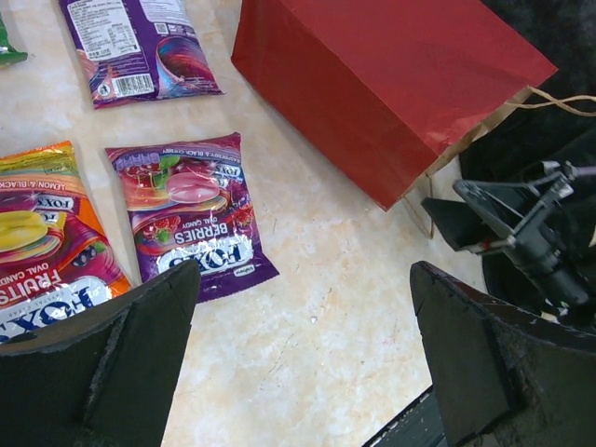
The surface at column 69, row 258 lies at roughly 0.302 metres from the camera.
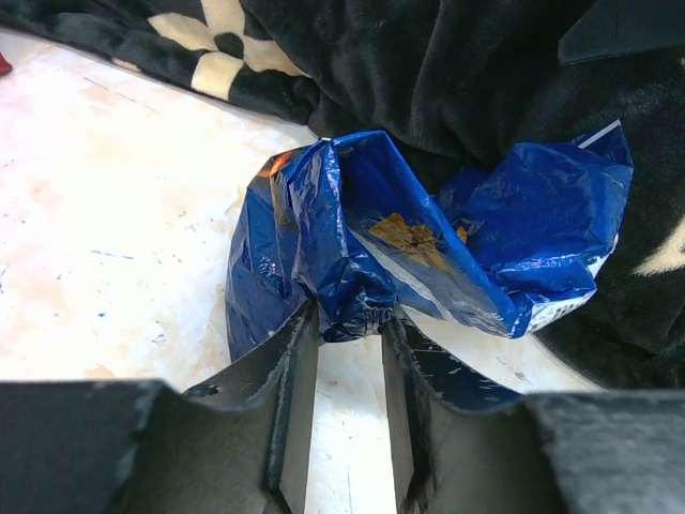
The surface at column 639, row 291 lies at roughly 0.239 metres from the camera.
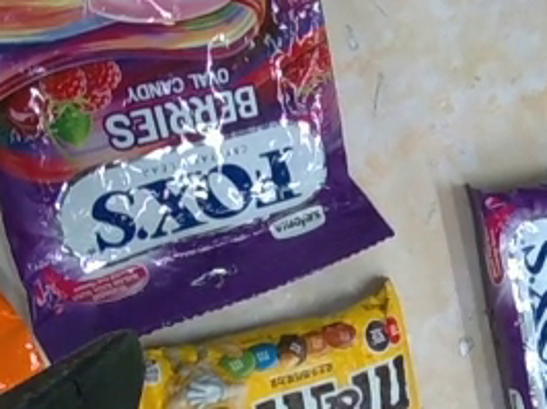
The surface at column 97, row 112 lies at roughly 0.265 metres from the camera.
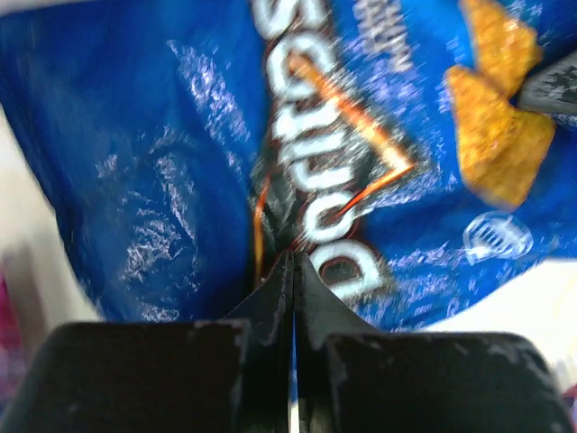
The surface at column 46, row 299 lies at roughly 0.130 metres from the camera.
